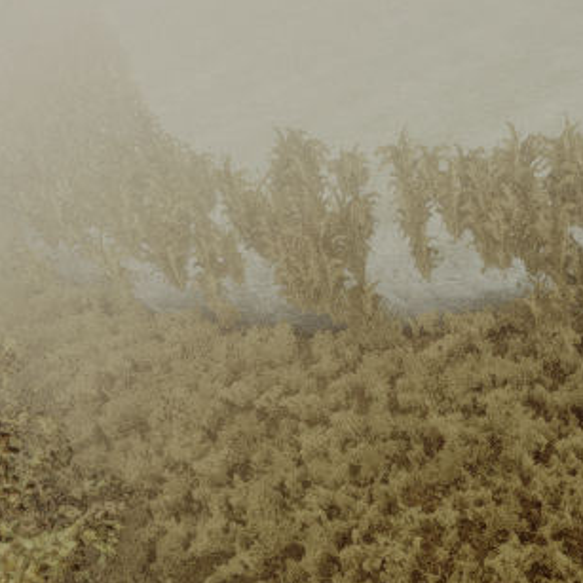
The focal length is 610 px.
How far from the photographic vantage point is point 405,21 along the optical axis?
25.7 m

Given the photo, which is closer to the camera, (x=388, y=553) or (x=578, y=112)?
(x=388, y=553)

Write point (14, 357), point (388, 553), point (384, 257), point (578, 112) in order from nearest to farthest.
point (388, 553)
point (14, 357)
point (384, 257)
point (578, 112)

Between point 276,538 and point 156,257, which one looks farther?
point 156,257

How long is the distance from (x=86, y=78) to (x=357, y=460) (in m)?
20.0

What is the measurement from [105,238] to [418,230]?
9162 mm

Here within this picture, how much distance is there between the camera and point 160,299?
13.5 metres

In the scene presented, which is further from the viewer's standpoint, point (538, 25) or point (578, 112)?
point (538, 25)

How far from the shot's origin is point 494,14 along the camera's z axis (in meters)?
23.5

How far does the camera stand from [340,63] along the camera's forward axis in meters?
23.7

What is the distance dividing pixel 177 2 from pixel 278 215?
31.7 meters

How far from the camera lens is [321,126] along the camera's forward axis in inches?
770

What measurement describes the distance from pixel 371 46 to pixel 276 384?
18.4m

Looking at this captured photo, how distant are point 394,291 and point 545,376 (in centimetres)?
372

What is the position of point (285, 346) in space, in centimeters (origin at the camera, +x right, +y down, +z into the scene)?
(-3, 94, 1044)

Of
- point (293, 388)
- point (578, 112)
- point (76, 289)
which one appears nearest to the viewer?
point (293, 388)

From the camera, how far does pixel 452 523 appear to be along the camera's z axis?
714cm

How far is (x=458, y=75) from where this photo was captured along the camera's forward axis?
1980cm

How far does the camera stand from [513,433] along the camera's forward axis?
7617 mm

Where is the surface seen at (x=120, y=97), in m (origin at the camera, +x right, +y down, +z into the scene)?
(-5.59, -6.56, 21.74)

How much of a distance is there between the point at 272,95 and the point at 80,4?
20.4m

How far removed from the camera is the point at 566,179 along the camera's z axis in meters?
10.6

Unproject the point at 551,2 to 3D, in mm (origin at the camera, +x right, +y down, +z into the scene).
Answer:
(10329, -11394, 22839)
